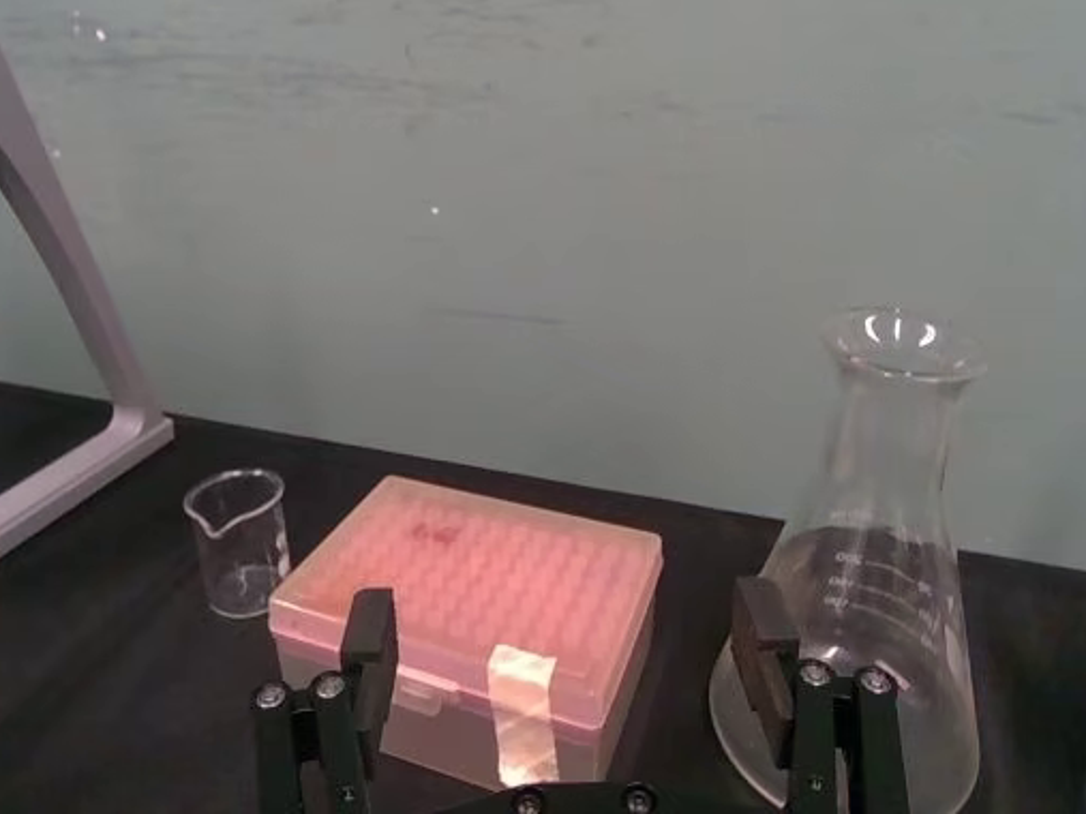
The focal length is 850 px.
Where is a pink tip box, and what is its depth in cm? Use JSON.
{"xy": [491, 577], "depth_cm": 29.3}
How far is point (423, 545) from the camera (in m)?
0.308
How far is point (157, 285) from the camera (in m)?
0.824
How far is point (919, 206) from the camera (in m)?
0.573
